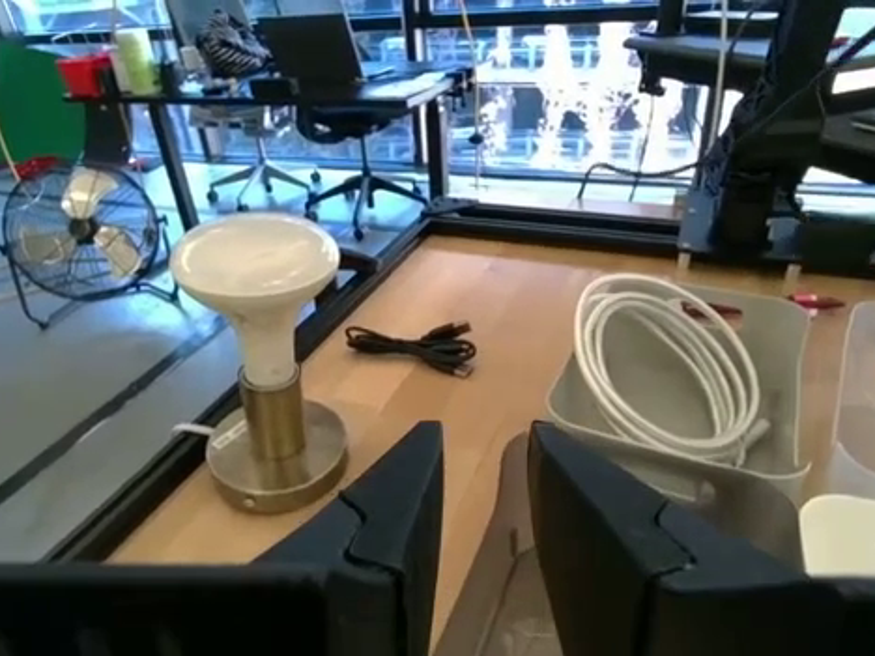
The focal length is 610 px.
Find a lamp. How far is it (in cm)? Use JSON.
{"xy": [253, 260], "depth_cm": 33.7}
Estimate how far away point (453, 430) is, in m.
0.460
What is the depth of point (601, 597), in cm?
7.1
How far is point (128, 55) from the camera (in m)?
2.207
